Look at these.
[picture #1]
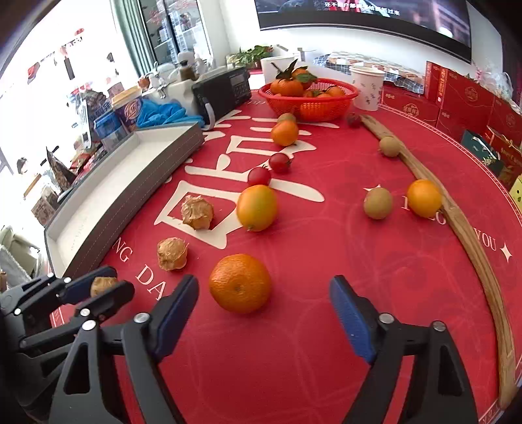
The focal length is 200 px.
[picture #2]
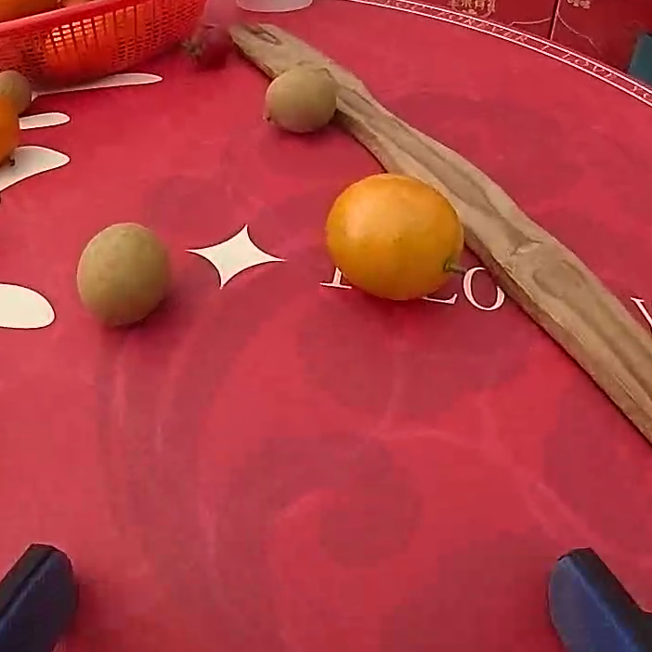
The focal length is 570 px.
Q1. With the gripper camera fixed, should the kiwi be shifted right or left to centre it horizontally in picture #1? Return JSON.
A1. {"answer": "left"}

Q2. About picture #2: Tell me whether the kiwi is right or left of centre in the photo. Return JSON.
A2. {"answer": "left"}

